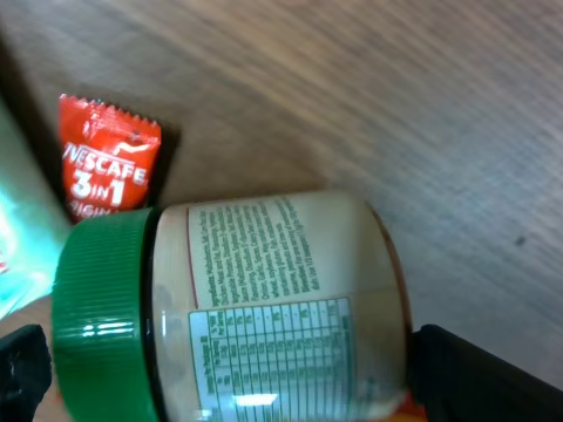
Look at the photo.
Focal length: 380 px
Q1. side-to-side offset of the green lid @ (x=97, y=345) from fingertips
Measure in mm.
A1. It comes to 30 mm to the left.

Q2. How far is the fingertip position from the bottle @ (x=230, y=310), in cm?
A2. Close to 1.4 cm.

